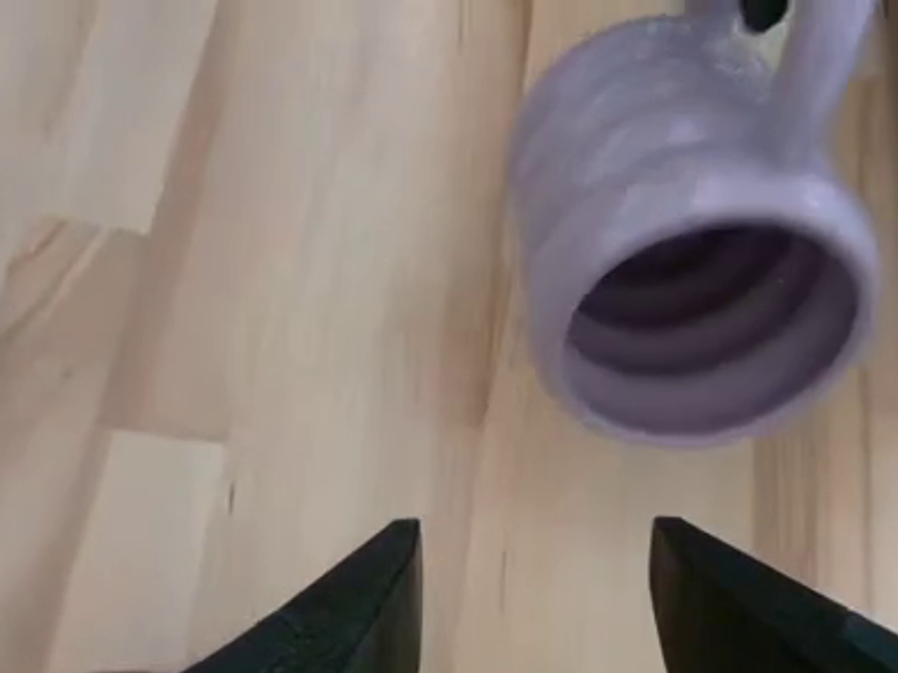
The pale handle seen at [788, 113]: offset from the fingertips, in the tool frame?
Right 2.2 in, up 2.4 in, forward 2.9 in.
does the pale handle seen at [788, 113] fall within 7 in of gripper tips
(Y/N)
Y.
